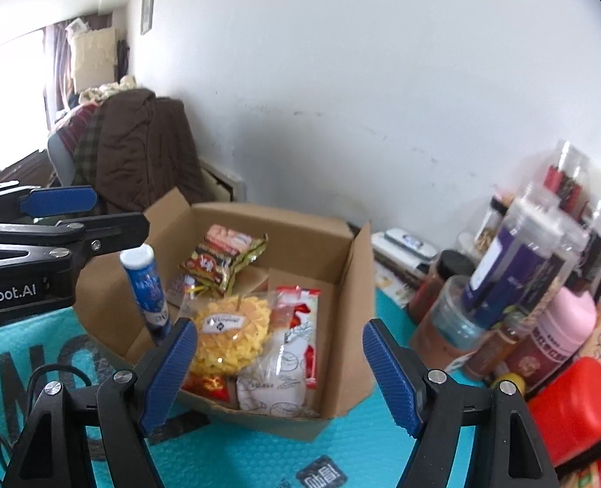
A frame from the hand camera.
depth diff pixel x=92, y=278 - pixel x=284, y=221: -152 mm
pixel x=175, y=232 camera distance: 325 mm
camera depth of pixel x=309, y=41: 464 mm
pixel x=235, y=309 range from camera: 236 mm
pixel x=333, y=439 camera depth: 212 mm
